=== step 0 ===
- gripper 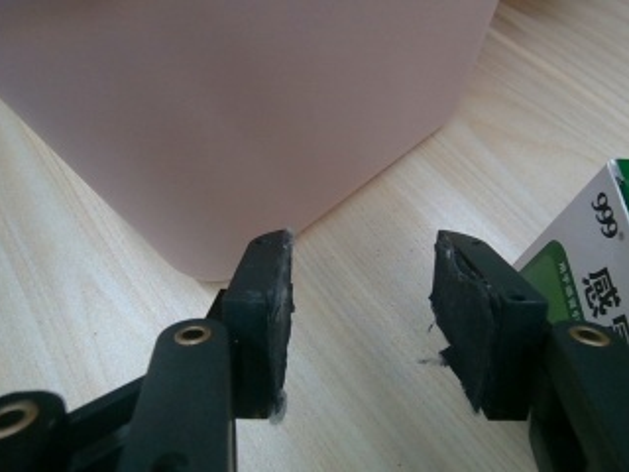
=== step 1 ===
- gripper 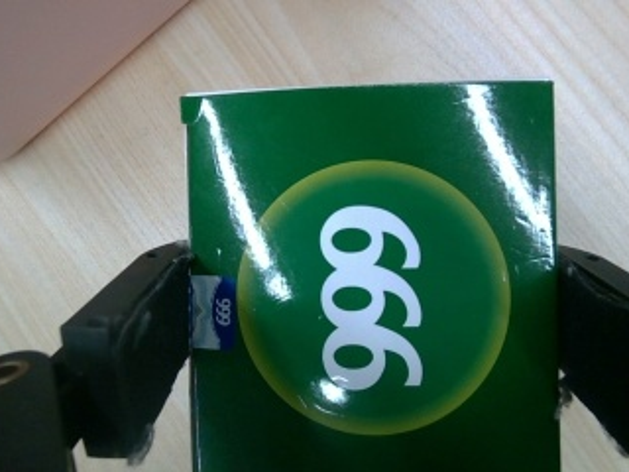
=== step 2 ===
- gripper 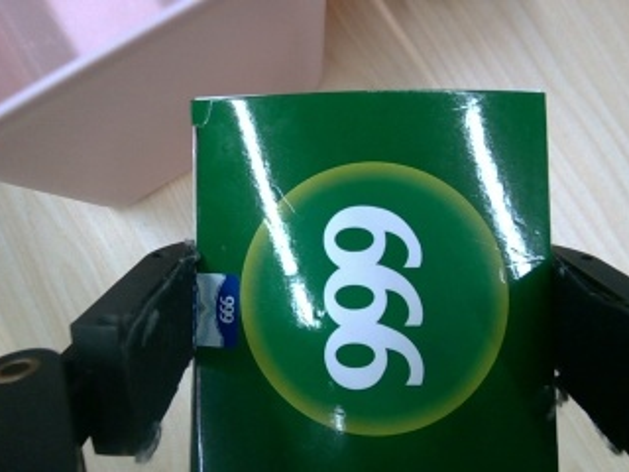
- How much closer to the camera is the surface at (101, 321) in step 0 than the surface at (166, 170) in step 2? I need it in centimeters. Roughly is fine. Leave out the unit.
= 6
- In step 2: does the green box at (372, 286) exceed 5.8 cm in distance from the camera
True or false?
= true
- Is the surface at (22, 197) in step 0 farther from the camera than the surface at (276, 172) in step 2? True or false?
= true
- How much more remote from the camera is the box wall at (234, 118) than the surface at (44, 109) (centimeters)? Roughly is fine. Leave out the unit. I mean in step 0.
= 2
